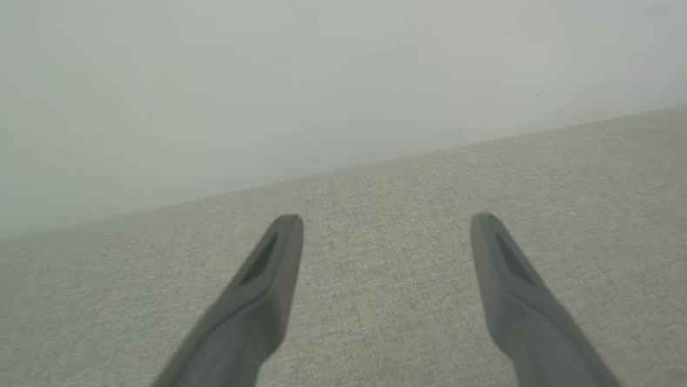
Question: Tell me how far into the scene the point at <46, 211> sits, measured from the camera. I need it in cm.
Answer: 52.3 centimetres

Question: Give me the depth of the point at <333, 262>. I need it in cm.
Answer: 25.0 centimetres

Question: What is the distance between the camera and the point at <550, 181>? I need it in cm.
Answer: 29.1 centimetres

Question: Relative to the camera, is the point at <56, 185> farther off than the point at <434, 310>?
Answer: yes

